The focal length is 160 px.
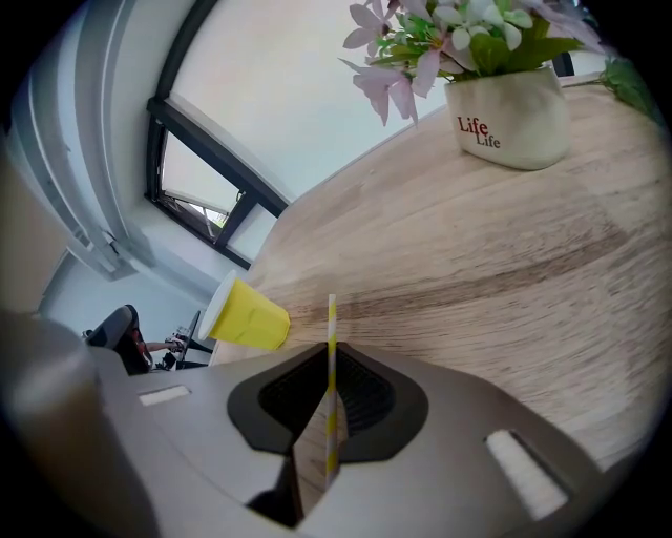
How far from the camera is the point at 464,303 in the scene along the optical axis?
7.5 cm

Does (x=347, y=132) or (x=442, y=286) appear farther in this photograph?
(x=347, y=132)

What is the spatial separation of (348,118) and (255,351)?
2.762 ft

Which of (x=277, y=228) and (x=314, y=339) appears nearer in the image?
(x=314, y=339)

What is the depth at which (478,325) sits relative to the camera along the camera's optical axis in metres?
0.06

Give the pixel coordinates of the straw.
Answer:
[332, 389]

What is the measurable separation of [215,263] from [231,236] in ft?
1.06

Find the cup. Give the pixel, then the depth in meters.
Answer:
(248,315), 0.127 meters

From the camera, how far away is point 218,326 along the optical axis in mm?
105

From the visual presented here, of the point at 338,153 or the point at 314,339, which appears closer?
the point at 314,339

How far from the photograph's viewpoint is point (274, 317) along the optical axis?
0.510 feet

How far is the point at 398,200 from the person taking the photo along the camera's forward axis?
6.38 inches

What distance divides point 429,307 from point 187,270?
1.97 meters

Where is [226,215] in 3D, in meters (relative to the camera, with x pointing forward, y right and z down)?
(1.440, -1.146, -0.527)

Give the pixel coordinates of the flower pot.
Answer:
(509, 110)

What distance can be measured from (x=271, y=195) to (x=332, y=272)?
879mm

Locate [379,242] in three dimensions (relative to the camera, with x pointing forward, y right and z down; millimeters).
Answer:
(149, 42, -23)

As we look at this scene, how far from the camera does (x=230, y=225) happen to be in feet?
3.58

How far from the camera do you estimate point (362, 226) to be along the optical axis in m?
0.18

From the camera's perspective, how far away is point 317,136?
2.020ft
